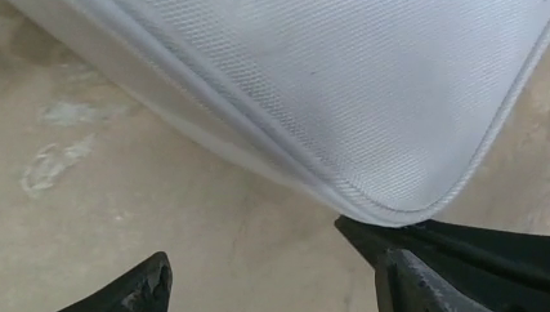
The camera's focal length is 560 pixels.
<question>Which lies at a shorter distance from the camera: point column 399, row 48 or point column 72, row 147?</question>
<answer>point column 399, row 48</answer>
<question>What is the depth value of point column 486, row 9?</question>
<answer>0.201 metres</answer>
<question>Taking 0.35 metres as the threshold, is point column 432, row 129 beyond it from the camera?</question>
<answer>no</answer>
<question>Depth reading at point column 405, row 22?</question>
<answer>0.182 metres</answer>
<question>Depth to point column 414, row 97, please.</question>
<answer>0.191 metres</answer>
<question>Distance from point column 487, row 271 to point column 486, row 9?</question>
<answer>0.097 metres</answer>
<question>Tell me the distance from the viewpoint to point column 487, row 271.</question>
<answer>0.200 metres</answer>
